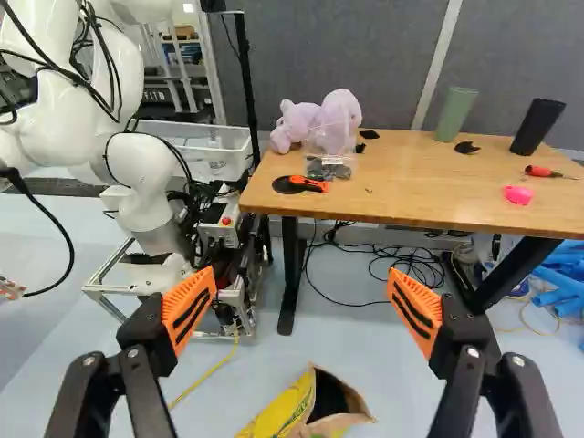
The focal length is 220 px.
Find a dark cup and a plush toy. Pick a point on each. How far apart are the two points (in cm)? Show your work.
Dark cup: pixel (544, 111), depth ~ 65.4 cm
Plush toy: pixel (329, 125), depth ~ 65.7 cm
Offset across the image ~ 68.7 cm
Depth offset = 65.7 - 65.4 = 0.3 cm
Distance = sqrt(offset across the image**2 + depth offset**2) = sqrt(68.7**2 + 0.3**2) = 68.7 cm
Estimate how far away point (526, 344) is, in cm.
93.9
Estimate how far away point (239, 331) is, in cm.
87.1
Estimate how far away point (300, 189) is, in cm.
56.2
